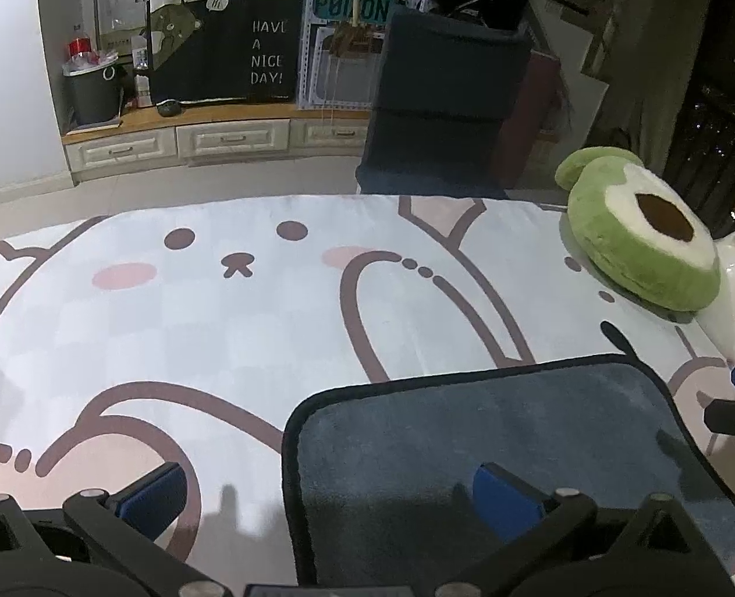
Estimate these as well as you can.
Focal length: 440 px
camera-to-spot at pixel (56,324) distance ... 23.7 cm
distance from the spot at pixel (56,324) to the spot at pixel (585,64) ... 237.7 cm
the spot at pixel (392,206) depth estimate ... 38.1 cm
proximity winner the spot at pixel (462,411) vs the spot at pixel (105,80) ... The spot at pixel (462,411)
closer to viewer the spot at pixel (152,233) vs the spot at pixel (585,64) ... The spot at pixel (152,233)
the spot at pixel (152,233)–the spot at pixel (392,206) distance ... 20.3 cm
